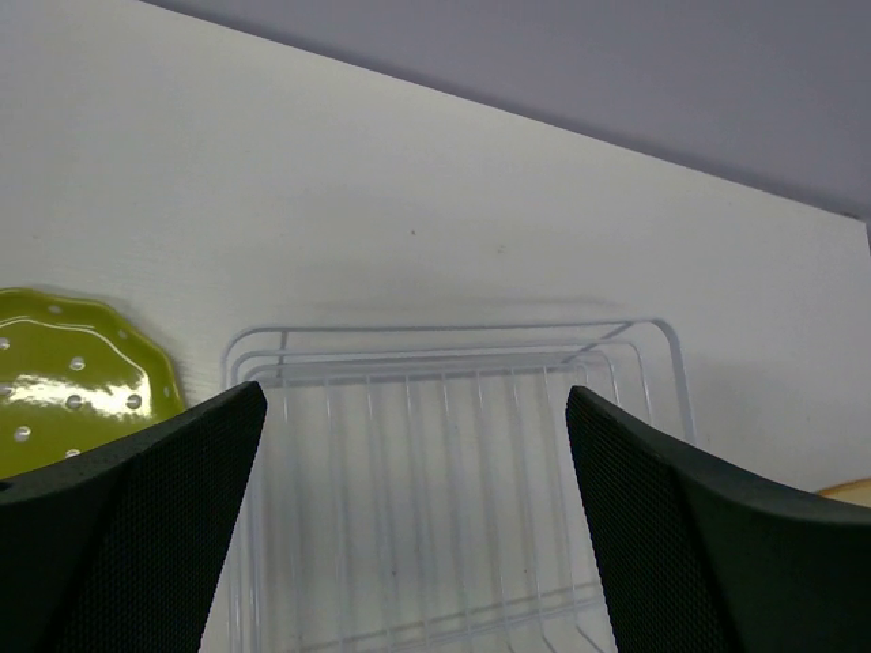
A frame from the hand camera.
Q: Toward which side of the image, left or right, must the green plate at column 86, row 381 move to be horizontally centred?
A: right
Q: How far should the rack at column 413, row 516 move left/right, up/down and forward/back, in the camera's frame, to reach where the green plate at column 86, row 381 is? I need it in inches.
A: left: 8 in, then up: 4 in, then back: 2 in
